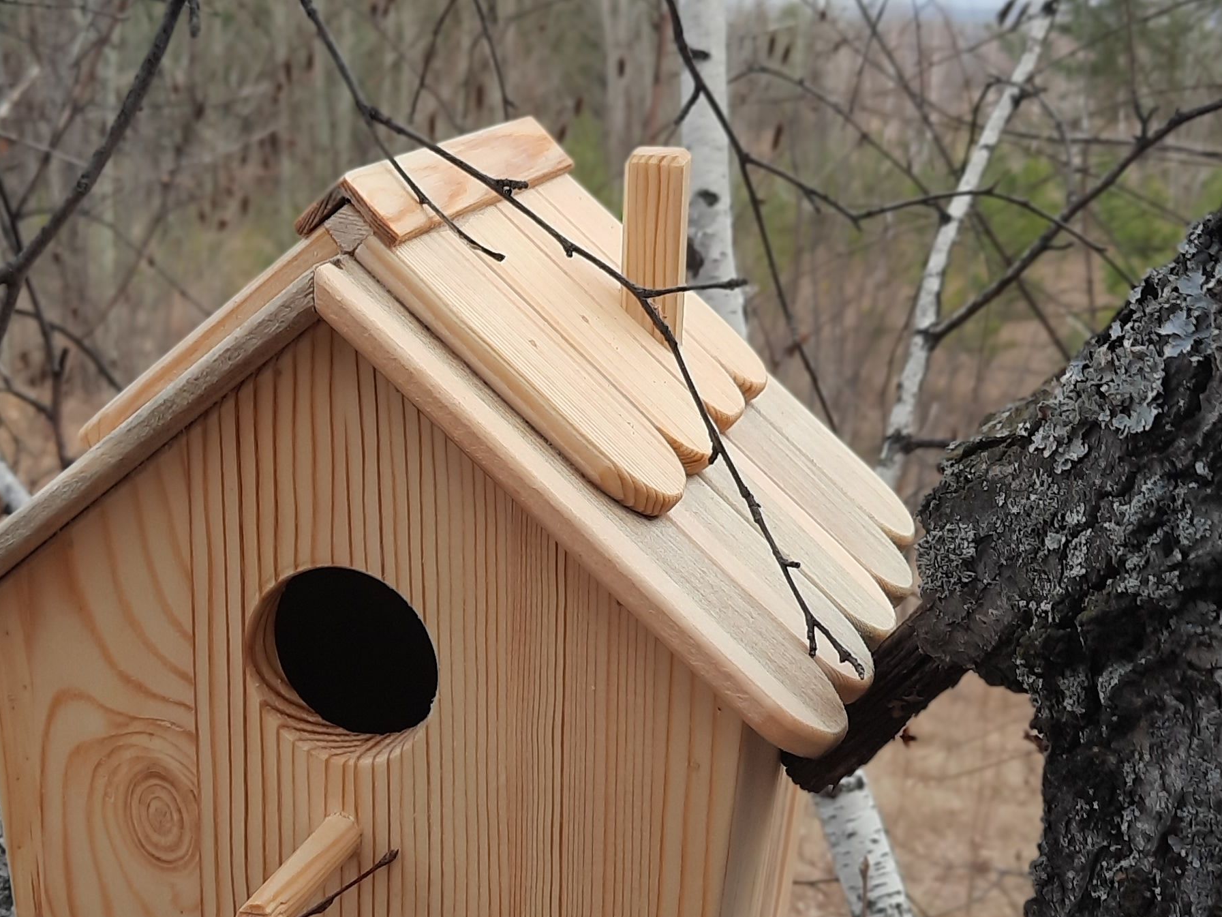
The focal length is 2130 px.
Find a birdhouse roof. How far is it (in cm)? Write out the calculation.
Location: (549, 423)
Opposite edges: (222, 309), (909, 562)
Size in the image = √((909 − 222)² + (562 − 309)²) = 732 px
Actual size ≈ 14.0 cm
Depth = focal length × actual size ÷ size in the image = 2130 × 14.0 ÷ 732 = 40.7 cm
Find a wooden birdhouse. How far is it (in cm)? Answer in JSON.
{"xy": [429, 778], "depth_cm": 41.5}
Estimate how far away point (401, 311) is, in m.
0.392
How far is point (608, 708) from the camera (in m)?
0.398
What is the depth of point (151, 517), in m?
0.423
